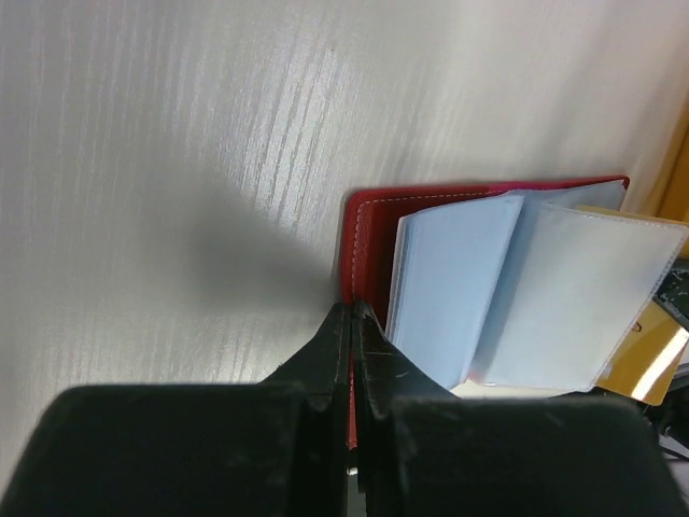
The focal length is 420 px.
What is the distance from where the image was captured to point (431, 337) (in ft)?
0.54

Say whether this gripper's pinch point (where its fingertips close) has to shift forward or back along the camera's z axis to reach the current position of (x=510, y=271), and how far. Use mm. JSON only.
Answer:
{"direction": "forward", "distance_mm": 25}

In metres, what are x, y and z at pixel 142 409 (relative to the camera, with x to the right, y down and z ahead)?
(-0.016, 0.012, 0.033)

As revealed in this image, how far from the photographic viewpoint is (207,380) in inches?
5.29

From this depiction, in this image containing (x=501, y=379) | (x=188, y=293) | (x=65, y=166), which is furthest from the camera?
(x=501, y=379)

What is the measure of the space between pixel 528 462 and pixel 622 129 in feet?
0.66

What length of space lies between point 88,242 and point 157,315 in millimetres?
27

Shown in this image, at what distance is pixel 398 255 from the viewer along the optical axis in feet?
0.45

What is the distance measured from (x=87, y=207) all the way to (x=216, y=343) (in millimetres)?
55

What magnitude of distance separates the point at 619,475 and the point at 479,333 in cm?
16.6

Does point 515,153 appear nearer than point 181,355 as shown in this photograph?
No

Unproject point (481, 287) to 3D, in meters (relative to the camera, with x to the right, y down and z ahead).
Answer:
(0.053, 0.011, 0.170)

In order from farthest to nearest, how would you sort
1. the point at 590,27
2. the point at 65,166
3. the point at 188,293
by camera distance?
the point at 590,27 → the point at 188,293 → the point at 65,166

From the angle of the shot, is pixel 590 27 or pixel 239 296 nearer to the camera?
pixel 239 296

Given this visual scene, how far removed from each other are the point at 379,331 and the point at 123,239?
0.07 metres

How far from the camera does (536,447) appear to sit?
31 millimetres

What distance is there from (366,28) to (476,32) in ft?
0.12

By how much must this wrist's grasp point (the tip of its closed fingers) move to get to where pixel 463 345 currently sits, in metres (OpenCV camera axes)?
(0.048, 0.018, 0.033)

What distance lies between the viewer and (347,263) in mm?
139

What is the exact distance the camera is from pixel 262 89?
0.10 meters

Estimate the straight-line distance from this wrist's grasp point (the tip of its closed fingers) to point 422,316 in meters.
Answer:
0.03

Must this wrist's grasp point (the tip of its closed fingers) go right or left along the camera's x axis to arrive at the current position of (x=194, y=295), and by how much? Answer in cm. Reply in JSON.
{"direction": "left", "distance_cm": 4.5}

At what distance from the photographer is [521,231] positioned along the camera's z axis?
16.7cm

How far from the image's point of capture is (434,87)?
126 mm

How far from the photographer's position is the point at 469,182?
0.501 feet

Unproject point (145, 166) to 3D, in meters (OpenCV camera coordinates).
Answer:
(-0.048, -0.022, 0.098)
